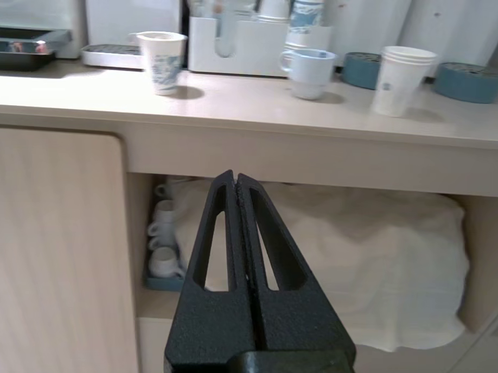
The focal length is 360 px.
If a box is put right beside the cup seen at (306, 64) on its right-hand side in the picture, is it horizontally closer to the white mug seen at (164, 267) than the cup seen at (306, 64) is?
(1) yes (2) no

2

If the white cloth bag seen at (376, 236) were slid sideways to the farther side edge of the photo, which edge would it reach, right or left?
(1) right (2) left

2

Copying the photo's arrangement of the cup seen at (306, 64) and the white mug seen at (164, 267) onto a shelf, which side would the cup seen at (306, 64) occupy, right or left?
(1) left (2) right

2

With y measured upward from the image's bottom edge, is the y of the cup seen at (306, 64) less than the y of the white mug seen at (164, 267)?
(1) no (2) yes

1

